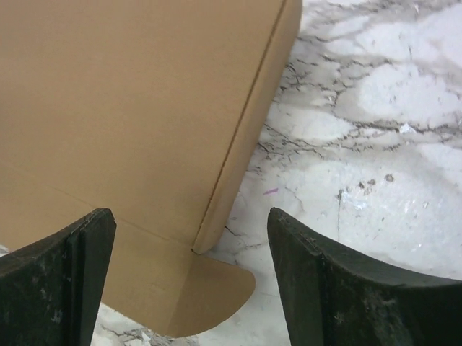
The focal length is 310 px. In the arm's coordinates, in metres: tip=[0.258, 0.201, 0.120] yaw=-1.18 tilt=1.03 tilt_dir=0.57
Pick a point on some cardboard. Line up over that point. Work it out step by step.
Cardboard: at (105, 106)
Where the gripper would land: (216, 214)
Error right in the picture ≈ -0.076 m
Error up in the picture ≈ 0.077 m
Picture right, in the arm's axes = (cos(yaw), sin(yaw)) = (cos(-1.18), sin(-1.18)) = (0.381, -0.925)
Picture up, in the arm's axes = (-sin(yaw), cos(yaw)) = (0.925, 0.381)
Move = error right × picture right + error up × picture up = -0.076 × (0.381, -0.925) + 0.077 × (0.925, 0.381) = (0.042, 0.100) m
New position = tip + move = (0.258, 0.201) + (0.042, 0.100) = (0.300, 0.301) m
Distance to move = √(0.042² + 0.100²) = 0.108 m
Lined up already (within 0.02 m)? 0.108 ≥ 0.02, so no
